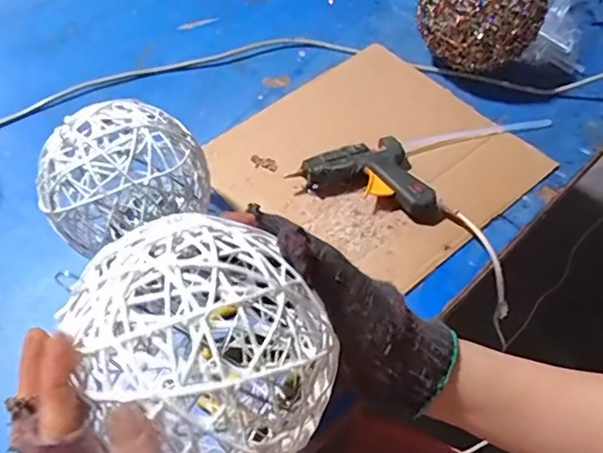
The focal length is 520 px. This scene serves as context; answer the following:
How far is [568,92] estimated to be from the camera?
67.0 cm

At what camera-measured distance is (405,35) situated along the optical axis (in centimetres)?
73.8

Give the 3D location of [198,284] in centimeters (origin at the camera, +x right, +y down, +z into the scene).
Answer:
(-4.9, 2.7, 24.5)

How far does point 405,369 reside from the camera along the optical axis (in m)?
0.306

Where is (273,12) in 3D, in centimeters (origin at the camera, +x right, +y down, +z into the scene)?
(-4.3, -32.9, 79.9)

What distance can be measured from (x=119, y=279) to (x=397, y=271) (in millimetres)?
329

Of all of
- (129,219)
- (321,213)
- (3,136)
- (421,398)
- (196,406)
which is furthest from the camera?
(3,136)

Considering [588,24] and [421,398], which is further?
[588,24]

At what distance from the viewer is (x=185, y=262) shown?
25.1 cm

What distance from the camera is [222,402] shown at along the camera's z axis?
0.772 ft

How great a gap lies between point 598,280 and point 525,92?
602 mm

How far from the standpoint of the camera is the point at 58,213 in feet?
1.446

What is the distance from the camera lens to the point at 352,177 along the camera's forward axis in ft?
1.875

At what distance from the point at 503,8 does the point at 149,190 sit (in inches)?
17.31

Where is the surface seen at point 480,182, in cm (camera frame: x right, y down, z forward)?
(20.8, -5.1, 60.4)

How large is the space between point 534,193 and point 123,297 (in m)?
0.481

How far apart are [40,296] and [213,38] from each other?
439 millimetres

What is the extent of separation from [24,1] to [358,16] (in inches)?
20.41

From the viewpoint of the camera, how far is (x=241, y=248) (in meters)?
0.270

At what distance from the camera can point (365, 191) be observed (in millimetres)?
562

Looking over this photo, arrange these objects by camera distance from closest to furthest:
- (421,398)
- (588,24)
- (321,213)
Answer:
(421,398) → (321,213) → (588,24)

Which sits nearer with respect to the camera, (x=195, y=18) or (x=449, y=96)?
(x=449, y=96)

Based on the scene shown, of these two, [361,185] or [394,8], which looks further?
[394,8]
